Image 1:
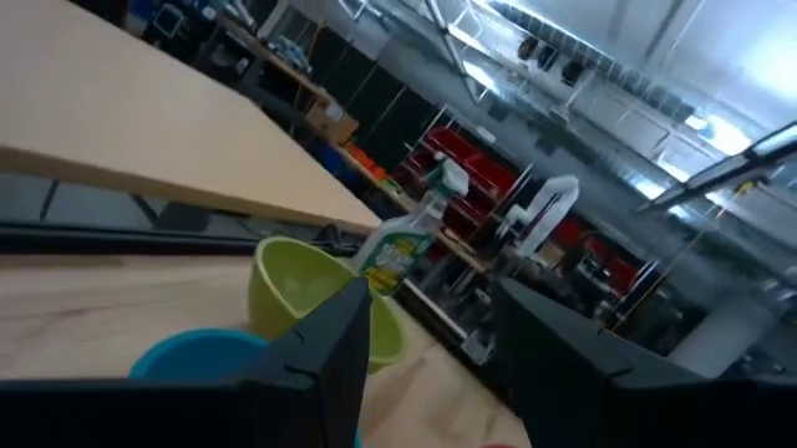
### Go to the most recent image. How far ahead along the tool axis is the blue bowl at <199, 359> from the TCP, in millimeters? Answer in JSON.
{"estimate_mm": 125}

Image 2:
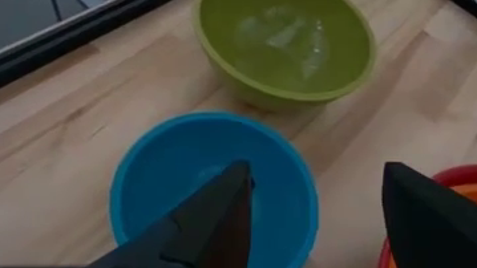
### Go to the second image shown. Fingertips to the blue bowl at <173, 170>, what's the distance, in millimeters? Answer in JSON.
{"estimate_mm": 275}

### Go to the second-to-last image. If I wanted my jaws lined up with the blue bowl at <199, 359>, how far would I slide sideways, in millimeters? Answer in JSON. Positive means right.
{"right_mm": -146}

